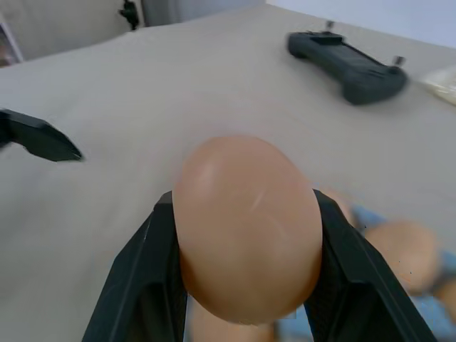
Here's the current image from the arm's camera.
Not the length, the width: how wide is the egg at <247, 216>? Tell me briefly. The egg at <247, 216> is approximately 1.3 inches in width.
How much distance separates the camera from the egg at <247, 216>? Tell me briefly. In camera coordinates, the egg at <247, 216> has a depth of 2.4 inches.
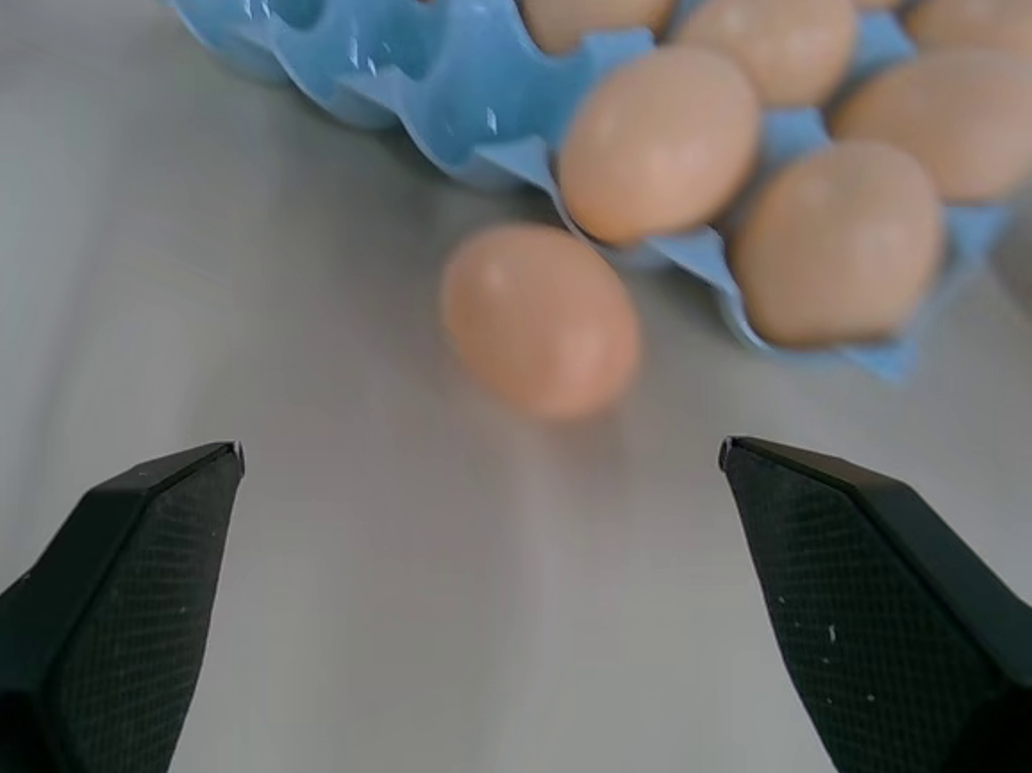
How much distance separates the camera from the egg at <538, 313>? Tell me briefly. In camera coordinates, the egg at <538, 313> has a depth of 6.0 inches.
